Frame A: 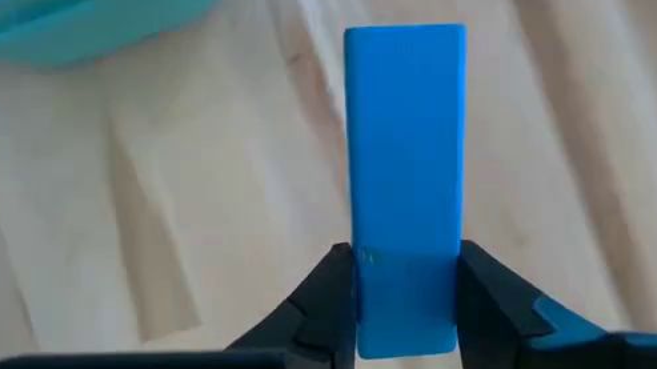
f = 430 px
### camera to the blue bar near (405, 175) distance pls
Roughly 8.9 cm.

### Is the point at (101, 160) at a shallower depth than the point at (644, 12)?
no

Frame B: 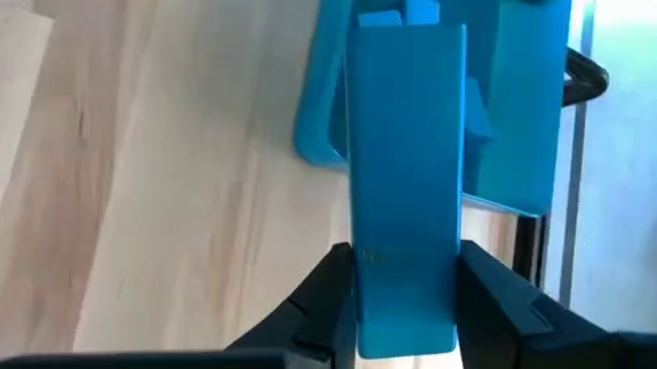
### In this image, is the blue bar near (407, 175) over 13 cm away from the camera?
no

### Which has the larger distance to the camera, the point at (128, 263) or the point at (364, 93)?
The point at (128, 263), by depth.

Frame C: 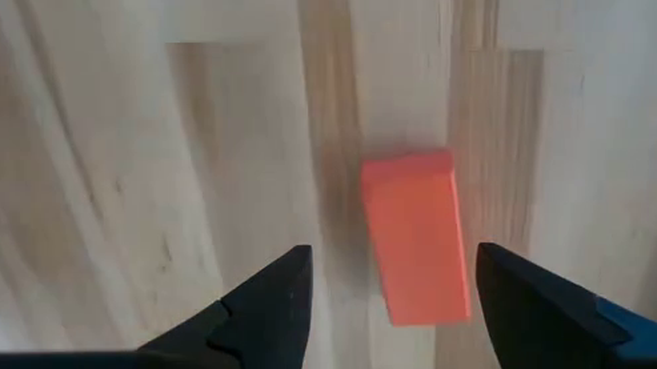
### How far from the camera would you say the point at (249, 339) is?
The camera is 6.4 cm from the point at (249, 339).

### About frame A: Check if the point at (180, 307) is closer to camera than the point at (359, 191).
no

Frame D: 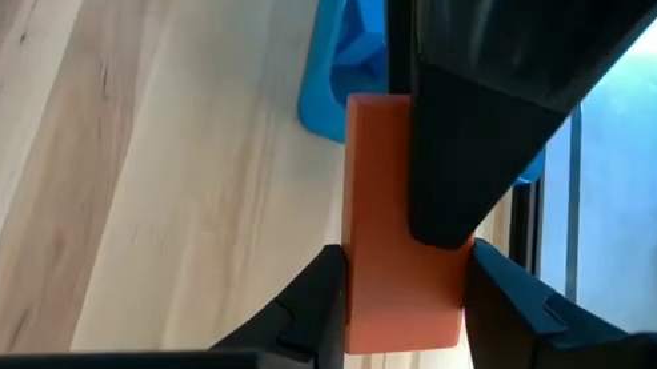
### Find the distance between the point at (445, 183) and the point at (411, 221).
It comes to 1.2 cm.

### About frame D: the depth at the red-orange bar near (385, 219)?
Roughly 9.1 cm.

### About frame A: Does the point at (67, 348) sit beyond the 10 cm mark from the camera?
yes

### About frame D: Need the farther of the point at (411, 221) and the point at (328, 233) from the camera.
It would be the point at (328, 233).

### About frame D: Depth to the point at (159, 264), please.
Depth: 25.7 cm.

